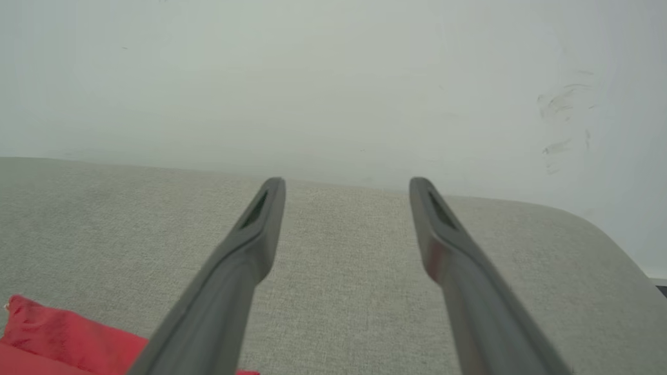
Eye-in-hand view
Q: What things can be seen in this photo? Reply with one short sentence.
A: There is a red cloth, a grey fabric-like surface, a pale wall with some scuff marks, and two grey gripper fingers.
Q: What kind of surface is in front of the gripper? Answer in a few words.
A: A grey fabric-like surface
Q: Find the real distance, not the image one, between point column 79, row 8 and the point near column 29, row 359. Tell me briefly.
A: Estimated: 0.66 m.
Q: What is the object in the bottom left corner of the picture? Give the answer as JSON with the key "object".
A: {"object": "red cloth"}
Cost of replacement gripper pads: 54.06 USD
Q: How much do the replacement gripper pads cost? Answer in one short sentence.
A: The replacement gripper pads cost 54.06 USD.
